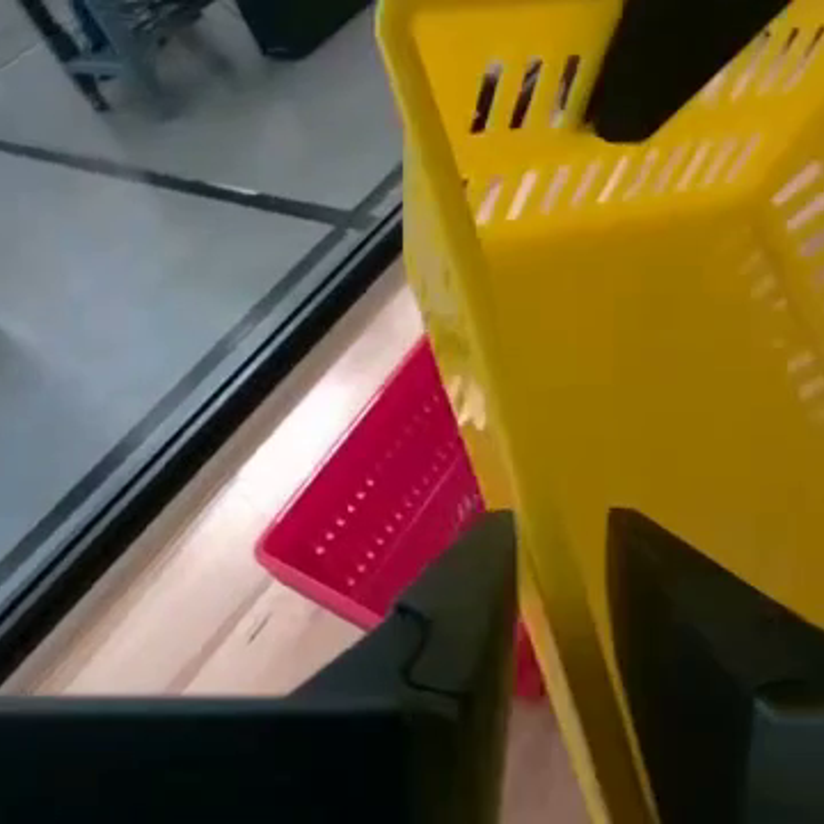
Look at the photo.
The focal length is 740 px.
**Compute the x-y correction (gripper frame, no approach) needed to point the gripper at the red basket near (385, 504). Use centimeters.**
left: 6.0, down: 8.9

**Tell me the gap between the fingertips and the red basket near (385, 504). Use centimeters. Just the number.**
22.1

